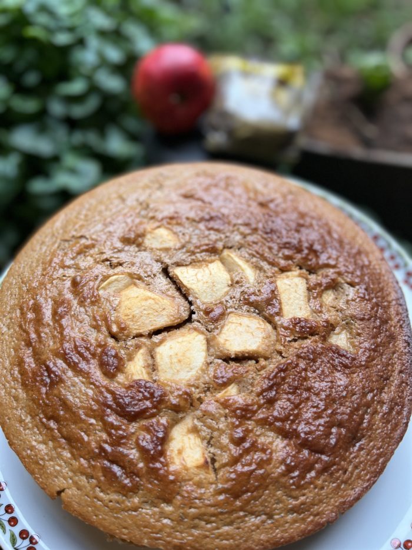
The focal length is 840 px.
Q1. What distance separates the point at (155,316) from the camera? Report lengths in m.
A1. 0.466 meters

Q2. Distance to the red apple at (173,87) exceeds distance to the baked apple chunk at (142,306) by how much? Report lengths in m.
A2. 0.201 meters

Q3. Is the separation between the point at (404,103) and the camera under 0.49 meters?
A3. no

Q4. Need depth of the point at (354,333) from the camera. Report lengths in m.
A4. 0.477 meters

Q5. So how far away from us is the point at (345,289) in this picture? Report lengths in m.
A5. 0.489 meters

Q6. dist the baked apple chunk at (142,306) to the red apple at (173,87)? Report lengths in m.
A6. 0.261 meters

